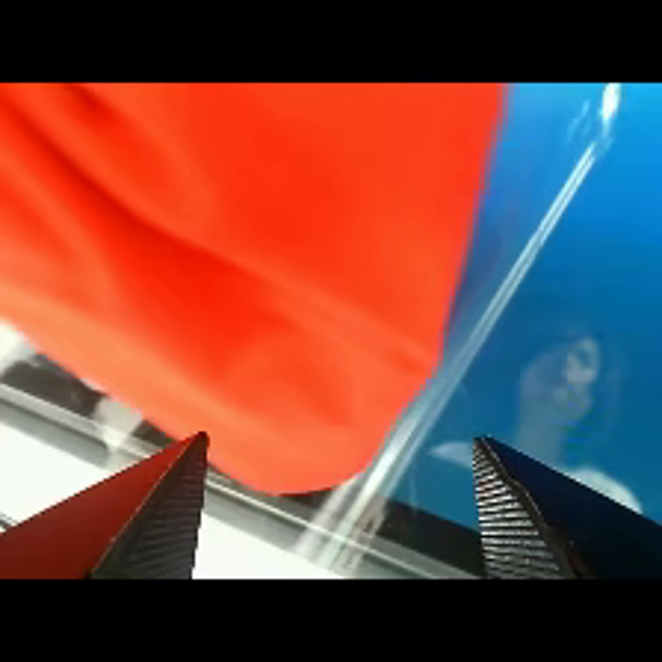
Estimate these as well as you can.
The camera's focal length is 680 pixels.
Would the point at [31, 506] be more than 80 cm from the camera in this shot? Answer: No
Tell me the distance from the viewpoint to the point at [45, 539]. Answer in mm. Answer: 114 mm
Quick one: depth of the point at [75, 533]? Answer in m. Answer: 0.117 m
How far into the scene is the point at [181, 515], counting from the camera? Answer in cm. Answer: 14.5 cm
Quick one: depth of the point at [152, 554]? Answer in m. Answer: 0.132 m
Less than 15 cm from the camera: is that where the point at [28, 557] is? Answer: Yes
